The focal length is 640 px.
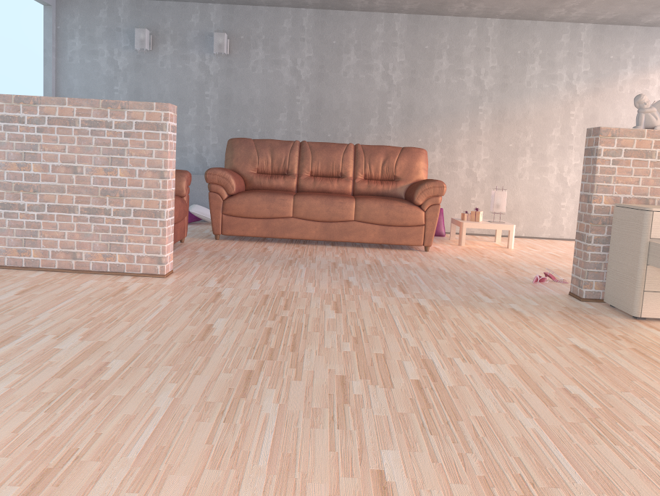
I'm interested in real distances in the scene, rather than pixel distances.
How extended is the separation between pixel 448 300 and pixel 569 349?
0.99 metres

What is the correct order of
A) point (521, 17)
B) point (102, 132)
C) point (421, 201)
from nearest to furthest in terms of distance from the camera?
point (102, 132)
point (421, 201)
point (521, 17)

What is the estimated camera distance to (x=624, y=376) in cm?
252

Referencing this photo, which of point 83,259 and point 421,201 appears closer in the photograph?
point 83,259

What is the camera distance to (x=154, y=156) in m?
3.84

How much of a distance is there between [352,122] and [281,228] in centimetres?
215

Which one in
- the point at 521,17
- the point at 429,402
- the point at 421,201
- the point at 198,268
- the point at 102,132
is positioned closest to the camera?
the point at 429,402

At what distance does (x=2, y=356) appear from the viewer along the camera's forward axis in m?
2.31

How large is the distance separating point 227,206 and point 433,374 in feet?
12.2

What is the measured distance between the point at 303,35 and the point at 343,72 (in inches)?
24.4

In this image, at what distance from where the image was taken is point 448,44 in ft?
24.0

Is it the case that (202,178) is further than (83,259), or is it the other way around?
(202,178)

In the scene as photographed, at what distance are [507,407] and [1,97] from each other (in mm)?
3357

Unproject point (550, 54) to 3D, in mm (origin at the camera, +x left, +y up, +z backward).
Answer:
(-2512, 2204, -7329)

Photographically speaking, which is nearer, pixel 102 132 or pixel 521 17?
pixel 102 132

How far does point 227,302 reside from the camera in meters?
3.39

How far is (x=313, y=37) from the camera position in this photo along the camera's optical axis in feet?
23.9

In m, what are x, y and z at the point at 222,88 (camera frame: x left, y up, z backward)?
(1.24, 1.83, -7.36)

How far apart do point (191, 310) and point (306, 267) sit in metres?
1.54

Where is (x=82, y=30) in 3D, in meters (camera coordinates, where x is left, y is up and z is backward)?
(2.83, 2.49, -7.26)

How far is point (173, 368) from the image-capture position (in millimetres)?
2296

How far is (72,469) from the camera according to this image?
60.2 inches

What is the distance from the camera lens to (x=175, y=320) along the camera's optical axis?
9.65 ft
